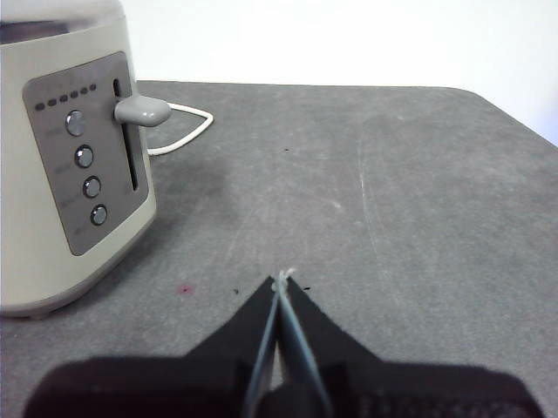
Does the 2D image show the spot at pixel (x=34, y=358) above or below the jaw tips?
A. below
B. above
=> A.
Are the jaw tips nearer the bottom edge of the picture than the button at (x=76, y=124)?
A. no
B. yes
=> B.
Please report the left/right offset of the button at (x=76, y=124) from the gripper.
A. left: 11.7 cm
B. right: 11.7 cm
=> A.
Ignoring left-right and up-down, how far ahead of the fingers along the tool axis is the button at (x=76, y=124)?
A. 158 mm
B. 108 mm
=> B.
